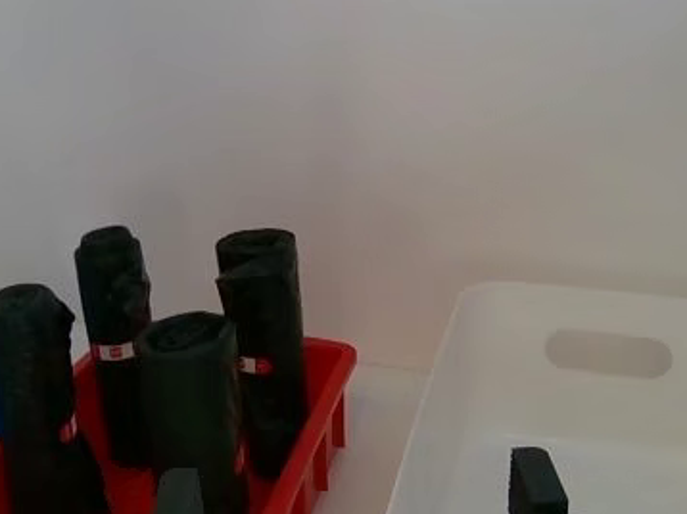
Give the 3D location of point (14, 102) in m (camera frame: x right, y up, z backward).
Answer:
(-0.274, 0.129, -0.624)

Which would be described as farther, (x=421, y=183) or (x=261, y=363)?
(x=421, y=183)

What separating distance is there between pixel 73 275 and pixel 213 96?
22.5cm

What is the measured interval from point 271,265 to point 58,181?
305mm

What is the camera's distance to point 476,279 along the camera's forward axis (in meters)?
0.573

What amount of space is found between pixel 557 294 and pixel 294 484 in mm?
223

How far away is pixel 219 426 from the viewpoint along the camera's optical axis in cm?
34.7

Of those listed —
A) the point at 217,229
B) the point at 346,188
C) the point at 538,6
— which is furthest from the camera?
the point at 217,229

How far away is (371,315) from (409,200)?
0.344ft

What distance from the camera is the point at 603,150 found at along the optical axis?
50.9 cm

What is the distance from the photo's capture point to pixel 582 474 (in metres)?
0.483

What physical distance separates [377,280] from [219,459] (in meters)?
0.270

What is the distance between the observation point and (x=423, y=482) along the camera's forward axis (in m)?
0.379

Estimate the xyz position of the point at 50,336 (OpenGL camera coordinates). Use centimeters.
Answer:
(-14.3, -3.9, -36.7)

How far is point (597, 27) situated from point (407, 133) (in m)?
0.144

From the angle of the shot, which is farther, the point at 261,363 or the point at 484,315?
the point at 484,315

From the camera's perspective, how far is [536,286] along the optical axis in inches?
19.83

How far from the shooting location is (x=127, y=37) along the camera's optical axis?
574mm

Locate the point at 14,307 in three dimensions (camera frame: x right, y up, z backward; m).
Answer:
(-0.158, -0.024, -0.361)

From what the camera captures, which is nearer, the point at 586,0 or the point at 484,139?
the point at 586,0

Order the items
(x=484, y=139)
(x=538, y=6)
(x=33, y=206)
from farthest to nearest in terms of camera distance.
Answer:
(x=33, y=206) → (x=484, y=139) → (x=538, y=6)

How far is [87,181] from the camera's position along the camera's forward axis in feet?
2.081

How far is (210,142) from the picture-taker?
589mm
